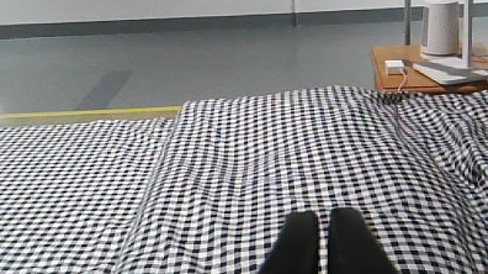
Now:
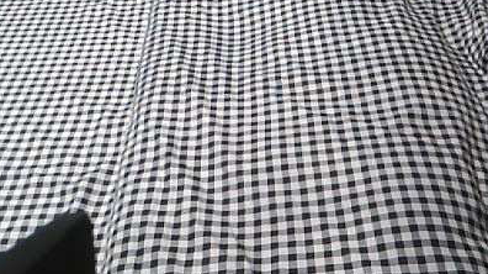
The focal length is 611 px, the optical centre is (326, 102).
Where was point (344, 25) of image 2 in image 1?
[341, 145]
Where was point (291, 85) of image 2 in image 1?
[291, 187]
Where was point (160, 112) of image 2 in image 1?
[164, 210]
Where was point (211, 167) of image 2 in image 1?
[210, 249]
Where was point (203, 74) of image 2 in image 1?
[208, 184]
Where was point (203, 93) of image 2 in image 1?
[207, 195]
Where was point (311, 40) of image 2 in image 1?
[310, 156]
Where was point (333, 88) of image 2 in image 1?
[330, 187]
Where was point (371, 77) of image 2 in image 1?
[367, 178]
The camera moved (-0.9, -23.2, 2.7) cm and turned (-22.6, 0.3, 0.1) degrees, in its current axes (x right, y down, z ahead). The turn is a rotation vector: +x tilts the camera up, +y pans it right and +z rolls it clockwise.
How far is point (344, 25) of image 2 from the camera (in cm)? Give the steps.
In image 1: (341, 145)
Lens distortion: small
With the camera's turn undone = (341, 145) rotated by (22.6, -0.3, -0.1) degrees = (338, -103)
Parallax in y = -103 - 25 = -128 px
Pixels from centre = -103 - 102 = -205 px
Depth = (focal length * move down - pixels from centre * move ahead) / parallax = (611 * (-23.2) - (-205) * 2.7) / (-128) = (-14175.2 - (-553.5)) / (-128) = -13621.7 / (-128) = 106.4 cm
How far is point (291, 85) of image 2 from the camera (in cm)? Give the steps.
In image 1: (291, 187)
Lens distortion: small
With the camera's turn undone = (291, 187) rotated by (22.6, -0.3, -0.1) degrees = (287, -58)
Parallax in y = -58 - 85 = -143 px
Pixels from centre = -58 - 102 = -160 px
Depth = (focal length * move down - pixels from centre * move ahead) / parallax = (611 * (-23.2) - (-160) * 2.7) / (-143) = (-14175.2 - (-432)) / (-143) = -13743.2 / (-143) = 96.1 cm
